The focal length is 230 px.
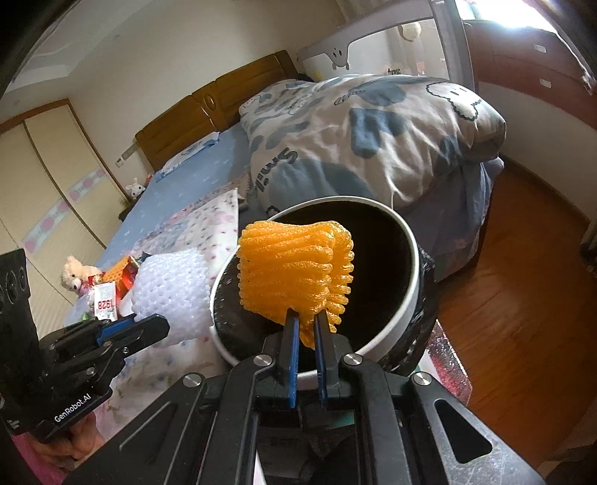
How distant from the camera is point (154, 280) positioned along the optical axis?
14.3 cm

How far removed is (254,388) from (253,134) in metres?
0.924

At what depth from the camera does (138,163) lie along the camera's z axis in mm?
1943

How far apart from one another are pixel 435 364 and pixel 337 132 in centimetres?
53.1

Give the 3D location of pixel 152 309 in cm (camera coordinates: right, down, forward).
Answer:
(-10.8, 3.8, 13.5)

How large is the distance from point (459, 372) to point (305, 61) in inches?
89.17

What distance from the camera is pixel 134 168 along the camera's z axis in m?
1.954

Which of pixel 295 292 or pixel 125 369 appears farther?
pixel 125 369

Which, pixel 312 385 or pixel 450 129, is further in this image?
pixel 450 129

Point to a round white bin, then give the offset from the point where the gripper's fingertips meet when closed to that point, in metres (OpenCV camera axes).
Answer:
(404, 298), offset (0.066, -0.008, 0.011)

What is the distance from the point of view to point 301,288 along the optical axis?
0.369 feet

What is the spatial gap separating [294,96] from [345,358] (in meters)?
1.368

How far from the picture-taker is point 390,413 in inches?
2.00

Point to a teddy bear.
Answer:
(76, 276)

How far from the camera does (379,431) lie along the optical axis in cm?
4.5

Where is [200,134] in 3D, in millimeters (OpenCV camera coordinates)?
(-1046, -1231, 1925)

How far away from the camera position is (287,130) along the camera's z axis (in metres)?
0.539

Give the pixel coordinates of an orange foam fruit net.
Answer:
(294,272)

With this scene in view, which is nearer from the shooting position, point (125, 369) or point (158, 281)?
point (158, 281)

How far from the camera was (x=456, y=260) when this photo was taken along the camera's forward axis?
598 mm

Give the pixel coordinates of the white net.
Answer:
(172, 294)
